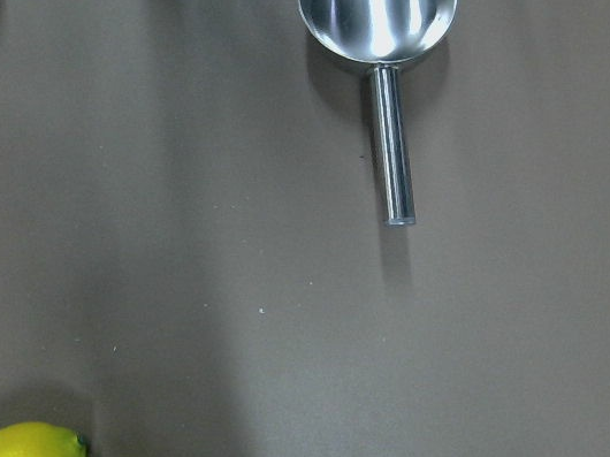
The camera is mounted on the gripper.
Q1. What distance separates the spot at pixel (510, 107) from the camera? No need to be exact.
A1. Somewhere near 35 centimeters.

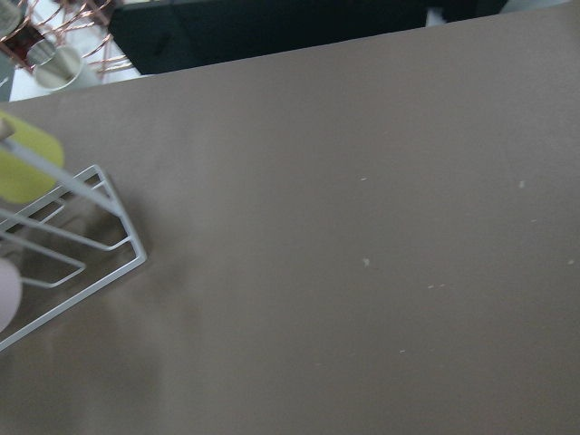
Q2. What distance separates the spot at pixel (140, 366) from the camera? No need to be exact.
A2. Somewhere near 41 centimeters.

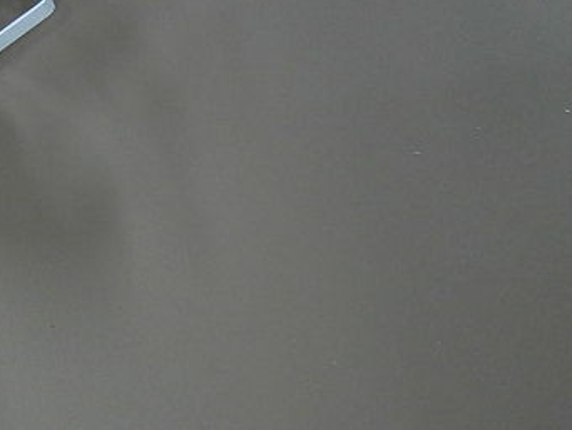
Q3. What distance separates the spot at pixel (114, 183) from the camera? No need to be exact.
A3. Somewhere near 39 centimeters.

